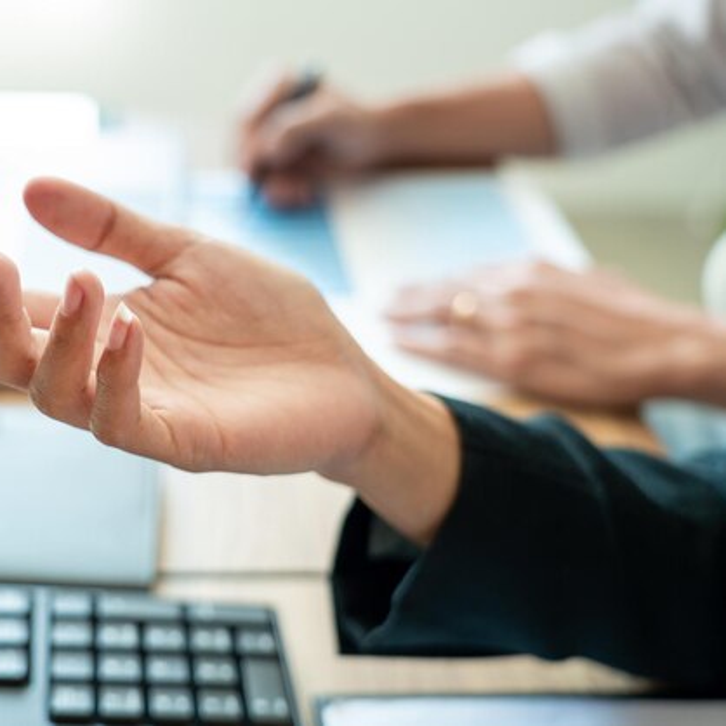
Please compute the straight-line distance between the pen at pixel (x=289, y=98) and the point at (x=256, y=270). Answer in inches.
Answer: 24.0 in
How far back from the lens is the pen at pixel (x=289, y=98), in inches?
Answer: 54.6 in
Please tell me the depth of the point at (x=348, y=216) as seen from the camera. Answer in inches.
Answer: 52.0 in
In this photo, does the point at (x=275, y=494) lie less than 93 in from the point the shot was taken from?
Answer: yes
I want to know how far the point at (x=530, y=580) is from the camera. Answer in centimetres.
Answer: 85.9 cm
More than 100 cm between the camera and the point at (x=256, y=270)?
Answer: no
